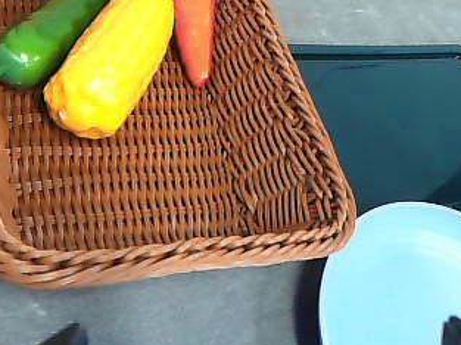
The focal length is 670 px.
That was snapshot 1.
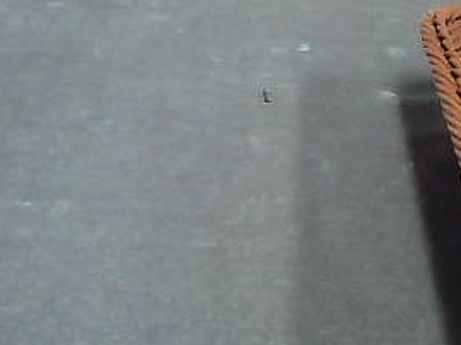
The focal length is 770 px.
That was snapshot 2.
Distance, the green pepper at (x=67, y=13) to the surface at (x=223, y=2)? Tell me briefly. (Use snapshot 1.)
Just about 4.4 inches.
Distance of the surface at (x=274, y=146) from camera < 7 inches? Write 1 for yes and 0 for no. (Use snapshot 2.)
0
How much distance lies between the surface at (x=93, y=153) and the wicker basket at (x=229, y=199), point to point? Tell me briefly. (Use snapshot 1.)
My estimate is 3.3 inches.
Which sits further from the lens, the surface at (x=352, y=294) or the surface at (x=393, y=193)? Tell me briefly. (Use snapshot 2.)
The surface at (x=393, y=193) is further away.
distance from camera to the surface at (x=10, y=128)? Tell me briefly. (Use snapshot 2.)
The depth is 17.3 inches.
